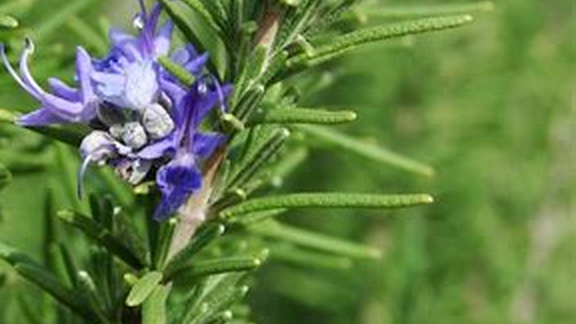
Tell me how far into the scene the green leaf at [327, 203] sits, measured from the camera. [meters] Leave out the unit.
0.204
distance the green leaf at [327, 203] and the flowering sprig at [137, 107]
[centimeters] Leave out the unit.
2.3
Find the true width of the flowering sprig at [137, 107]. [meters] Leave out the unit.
0.023
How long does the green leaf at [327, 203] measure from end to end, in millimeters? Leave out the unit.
22
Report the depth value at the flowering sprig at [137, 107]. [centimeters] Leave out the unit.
20.1
